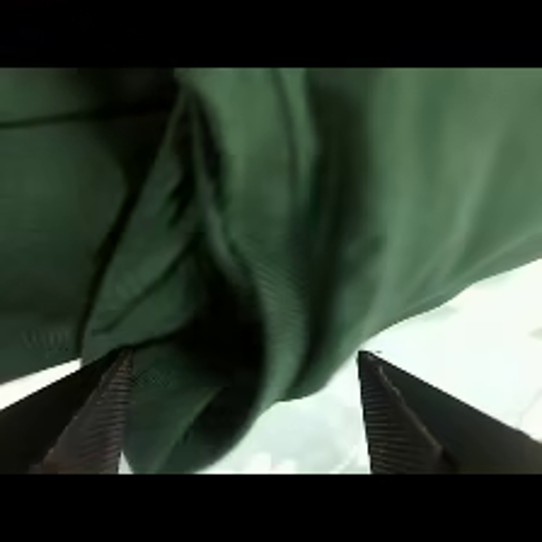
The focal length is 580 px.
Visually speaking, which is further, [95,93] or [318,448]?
[318,448]

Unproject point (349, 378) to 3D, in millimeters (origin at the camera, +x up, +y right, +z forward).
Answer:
(-44, 44, 261)

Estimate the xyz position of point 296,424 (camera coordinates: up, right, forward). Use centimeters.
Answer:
(-6.1, 1.9, 24.6)

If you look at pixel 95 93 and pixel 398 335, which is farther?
pixel 398 335

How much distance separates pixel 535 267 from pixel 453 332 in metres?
0.085

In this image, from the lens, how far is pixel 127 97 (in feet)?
0.500

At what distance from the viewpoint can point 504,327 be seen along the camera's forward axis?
0.355 metres

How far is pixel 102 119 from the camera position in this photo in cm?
15.1

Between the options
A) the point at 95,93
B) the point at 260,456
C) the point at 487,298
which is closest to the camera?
the point at 95,93

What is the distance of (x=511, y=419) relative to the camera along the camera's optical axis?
410 millimetres

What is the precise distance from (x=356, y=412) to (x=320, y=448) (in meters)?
0.025

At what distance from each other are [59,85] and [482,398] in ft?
1.041

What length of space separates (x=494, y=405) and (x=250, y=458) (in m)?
0.219

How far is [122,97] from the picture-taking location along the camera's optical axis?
0.152m

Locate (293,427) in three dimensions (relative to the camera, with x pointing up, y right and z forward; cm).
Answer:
(-6.2, 1.8, 24.6)

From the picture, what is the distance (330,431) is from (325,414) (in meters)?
0.012

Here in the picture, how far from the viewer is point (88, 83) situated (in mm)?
146

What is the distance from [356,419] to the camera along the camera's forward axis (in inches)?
10.83

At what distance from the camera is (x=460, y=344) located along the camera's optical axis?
32.4 centimetres

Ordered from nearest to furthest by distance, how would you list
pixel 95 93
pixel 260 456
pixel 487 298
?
pixel 95 93 → pixel 260 456 → pixel 487 298

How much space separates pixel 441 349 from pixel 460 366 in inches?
1.18

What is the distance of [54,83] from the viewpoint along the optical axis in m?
0.141
